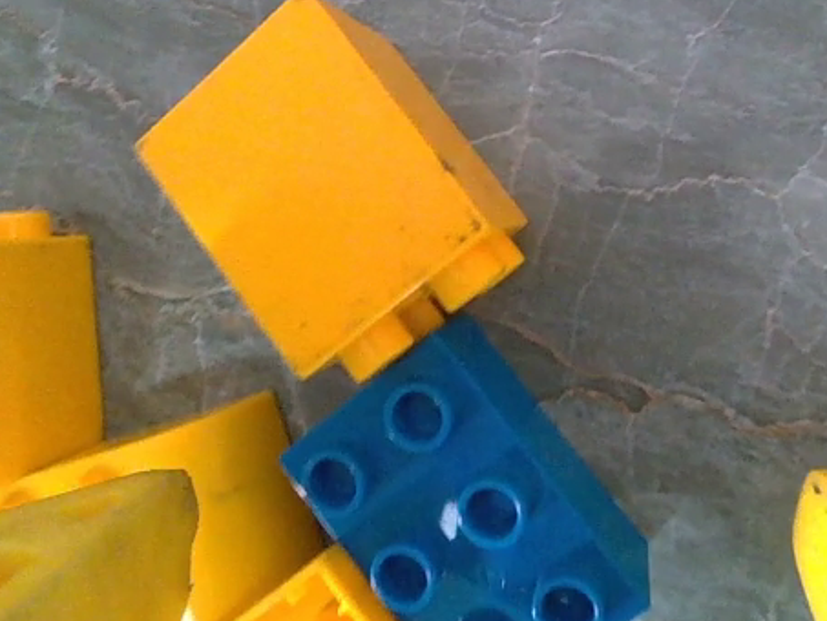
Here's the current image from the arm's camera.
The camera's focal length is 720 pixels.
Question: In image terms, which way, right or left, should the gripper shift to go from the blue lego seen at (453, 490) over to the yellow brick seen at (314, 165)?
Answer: left

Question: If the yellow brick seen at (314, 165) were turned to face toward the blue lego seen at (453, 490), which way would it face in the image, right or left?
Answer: right

